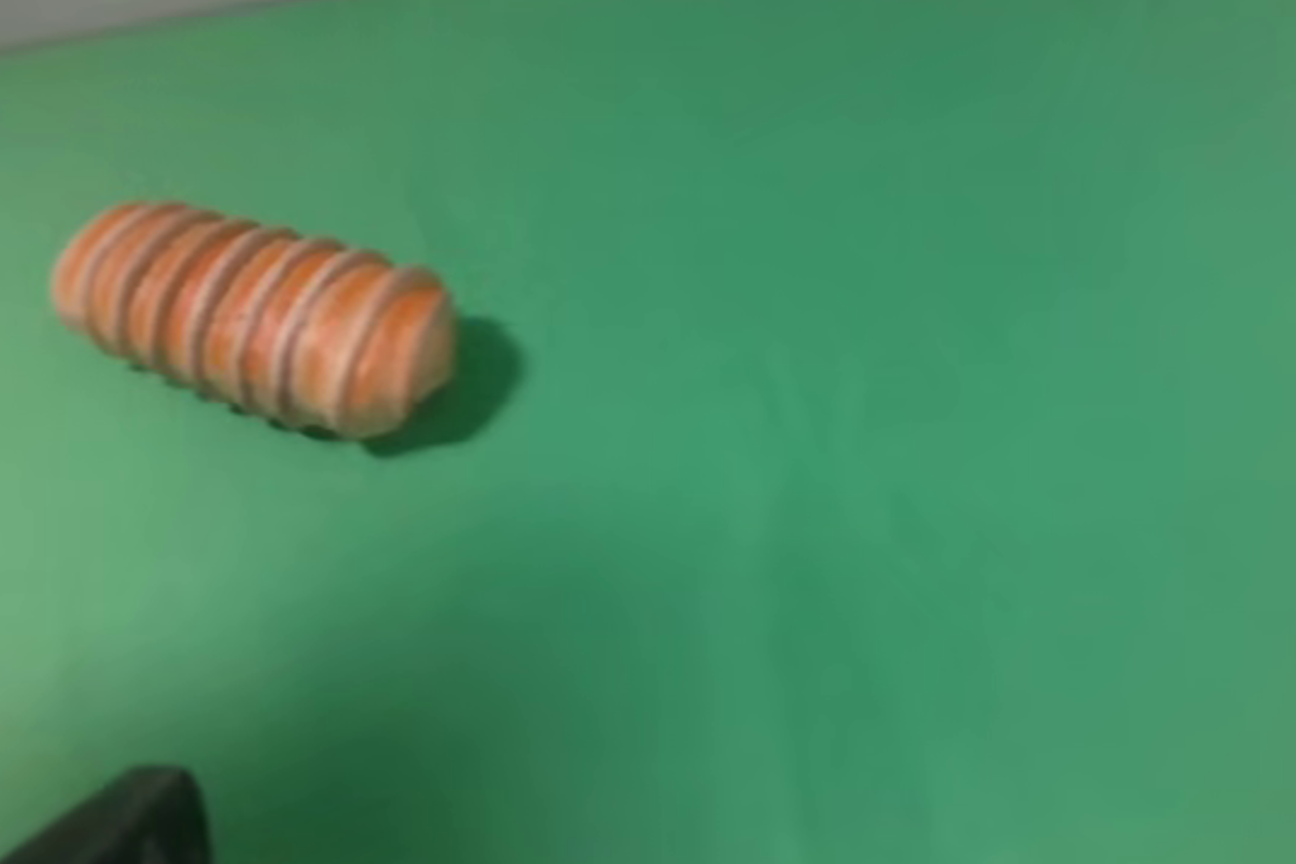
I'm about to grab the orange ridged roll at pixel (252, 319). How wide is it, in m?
0.060 metres wide.
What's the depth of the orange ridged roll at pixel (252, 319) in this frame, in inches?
About 17.7 inches from the camera.
